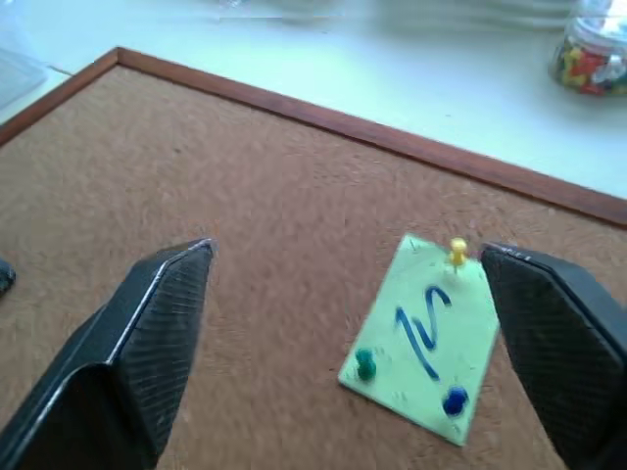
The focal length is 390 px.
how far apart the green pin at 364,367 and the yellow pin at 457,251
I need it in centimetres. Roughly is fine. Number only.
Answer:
7
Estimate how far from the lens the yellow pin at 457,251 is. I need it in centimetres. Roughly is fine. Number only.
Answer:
18
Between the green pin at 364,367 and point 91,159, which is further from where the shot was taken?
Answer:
point 91,159
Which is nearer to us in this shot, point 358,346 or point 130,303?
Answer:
point 130,303
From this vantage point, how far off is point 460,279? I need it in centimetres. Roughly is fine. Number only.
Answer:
17
